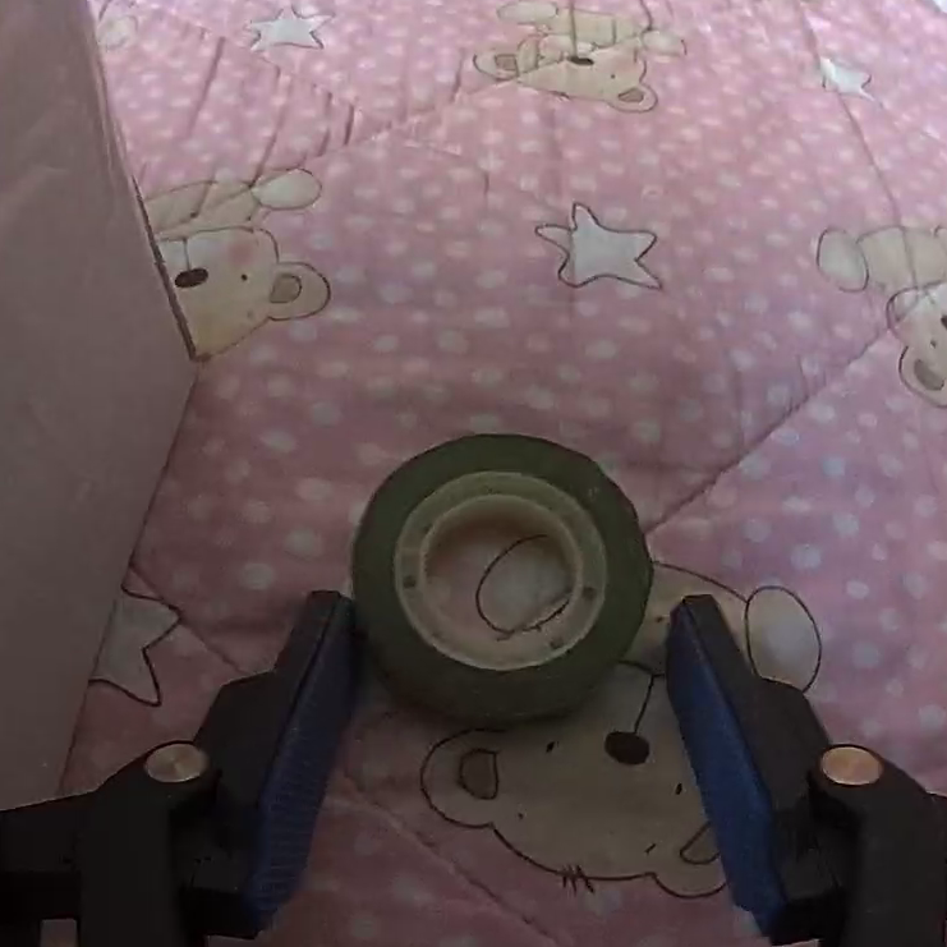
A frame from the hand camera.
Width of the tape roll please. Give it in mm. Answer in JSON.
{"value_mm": 46}
